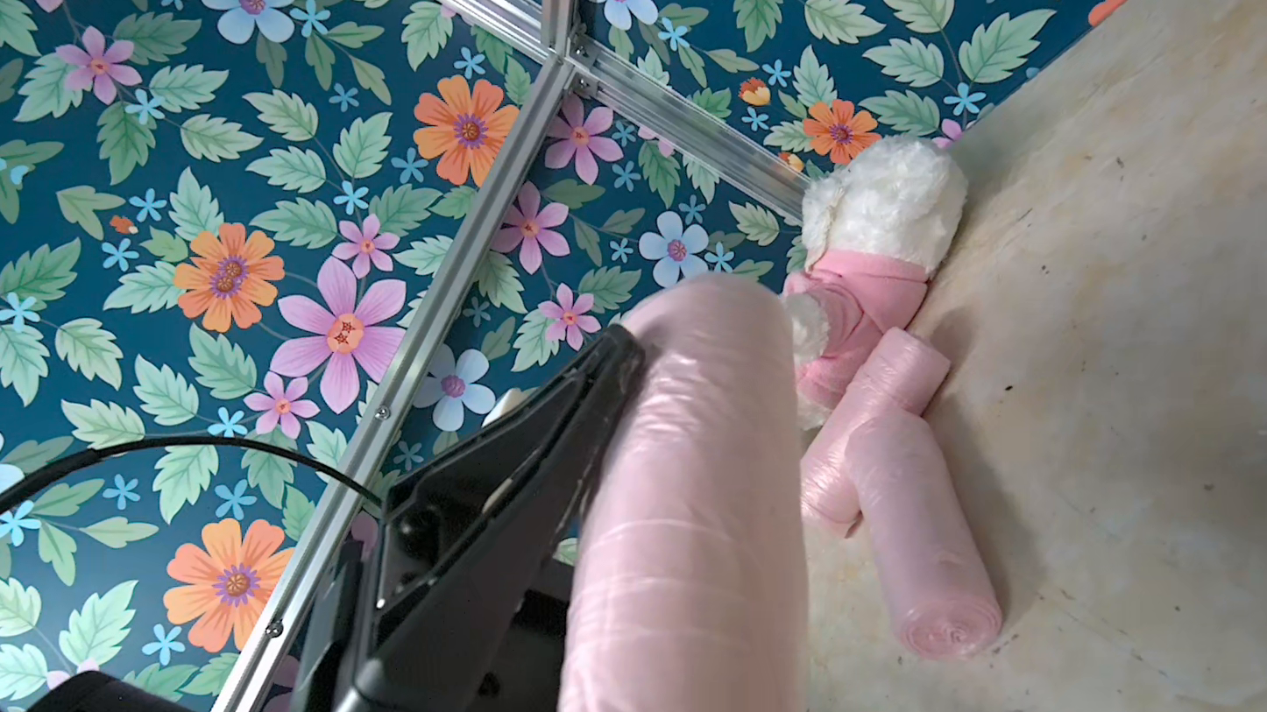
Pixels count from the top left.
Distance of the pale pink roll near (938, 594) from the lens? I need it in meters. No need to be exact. 0.27m from the camera.
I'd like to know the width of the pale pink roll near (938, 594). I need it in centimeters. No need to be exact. Looks like 5cm.
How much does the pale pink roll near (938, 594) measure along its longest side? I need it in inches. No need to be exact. That's around 5in.
